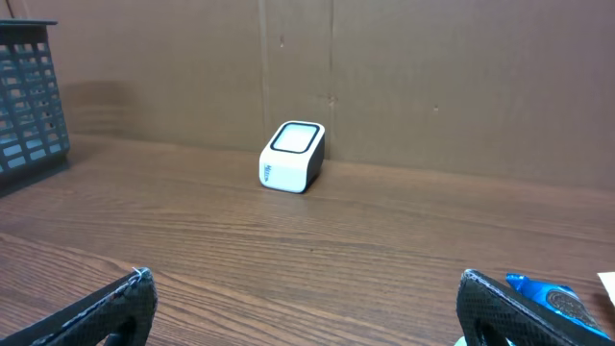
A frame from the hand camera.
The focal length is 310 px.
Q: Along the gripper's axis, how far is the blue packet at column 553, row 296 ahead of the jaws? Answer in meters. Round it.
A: 0.13 meters
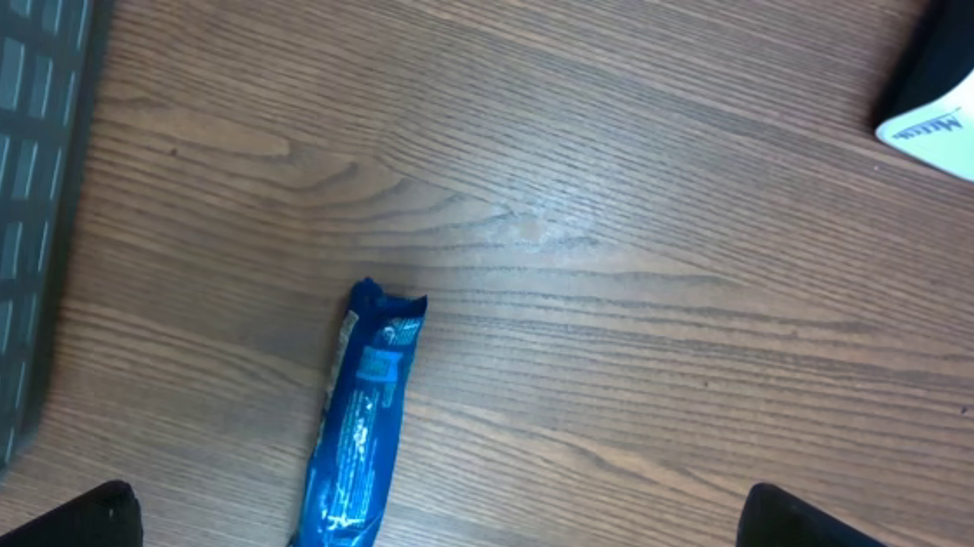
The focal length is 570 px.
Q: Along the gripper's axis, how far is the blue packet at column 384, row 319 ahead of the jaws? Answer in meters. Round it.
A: 0.19 meters
